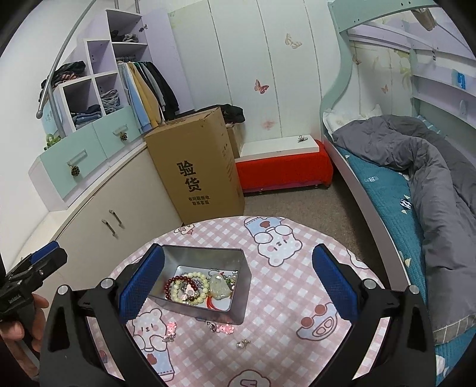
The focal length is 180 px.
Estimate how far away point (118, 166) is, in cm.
83.3
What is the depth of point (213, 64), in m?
1.271
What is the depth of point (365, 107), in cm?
125.9
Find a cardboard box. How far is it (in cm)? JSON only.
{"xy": [235, 135], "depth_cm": 138.3}
